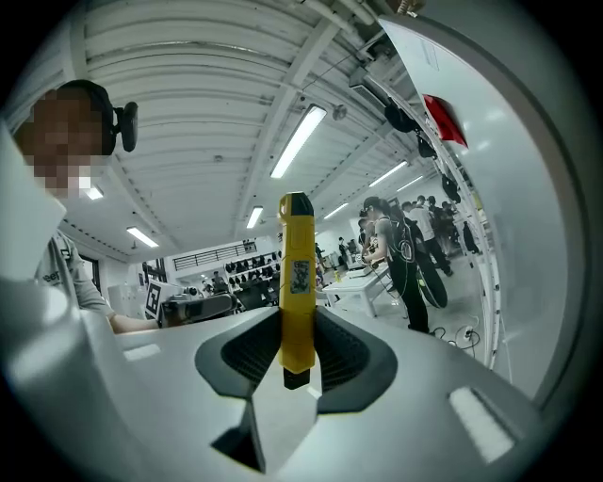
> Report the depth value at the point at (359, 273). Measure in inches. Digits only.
60.3
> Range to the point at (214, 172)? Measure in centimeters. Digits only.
197.0
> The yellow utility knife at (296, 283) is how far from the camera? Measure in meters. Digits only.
0.099
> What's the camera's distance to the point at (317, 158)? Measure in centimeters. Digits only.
254.8
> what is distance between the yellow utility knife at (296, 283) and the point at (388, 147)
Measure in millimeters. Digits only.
3945
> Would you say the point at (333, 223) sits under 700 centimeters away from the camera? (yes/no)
yes
